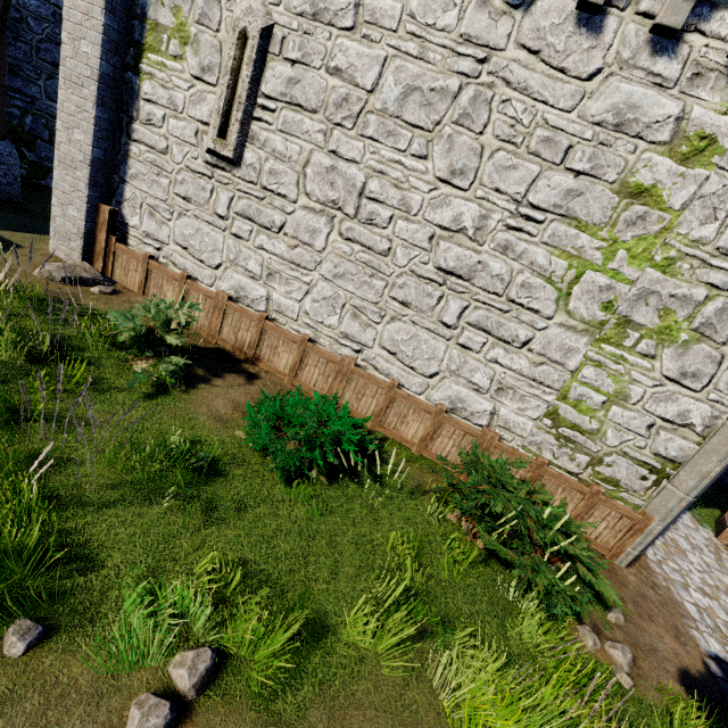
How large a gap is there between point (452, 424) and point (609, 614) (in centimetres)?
355

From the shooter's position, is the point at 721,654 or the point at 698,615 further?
the point at 698,615

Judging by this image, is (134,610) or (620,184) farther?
(620,184)

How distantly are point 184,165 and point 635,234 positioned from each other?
8117 millimetres

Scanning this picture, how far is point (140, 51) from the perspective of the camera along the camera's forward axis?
6.92 m

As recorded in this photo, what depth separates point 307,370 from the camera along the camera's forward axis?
296 inches

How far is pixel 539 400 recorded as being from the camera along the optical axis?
648 centimetres

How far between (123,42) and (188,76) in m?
1.46

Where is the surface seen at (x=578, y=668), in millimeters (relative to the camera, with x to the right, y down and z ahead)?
(2621, 3719, 4449)

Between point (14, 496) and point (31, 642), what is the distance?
1318mm

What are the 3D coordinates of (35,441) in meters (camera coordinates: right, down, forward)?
(-3.86, 0.92, 4.28)

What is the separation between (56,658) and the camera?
278cm

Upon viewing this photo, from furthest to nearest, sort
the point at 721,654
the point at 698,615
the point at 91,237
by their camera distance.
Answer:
the point at 91,237, the point at 698,615, the point at 721,654

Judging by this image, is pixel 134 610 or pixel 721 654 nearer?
pixel 134 610

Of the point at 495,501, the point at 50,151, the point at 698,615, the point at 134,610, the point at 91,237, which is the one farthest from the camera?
the point at 50,151

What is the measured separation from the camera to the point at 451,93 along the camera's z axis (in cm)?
564

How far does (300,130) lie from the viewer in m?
6.44

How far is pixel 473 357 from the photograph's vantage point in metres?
6.62

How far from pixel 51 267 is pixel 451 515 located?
8.91 meters

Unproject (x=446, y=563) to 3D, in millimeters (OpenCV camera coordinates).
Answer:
(1107, 2680, 4887)

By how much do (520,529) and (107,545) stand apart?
4.86 metres

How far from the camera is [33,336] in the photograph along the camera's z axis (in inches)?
209

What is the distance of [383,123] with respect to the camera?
6023 millimetres
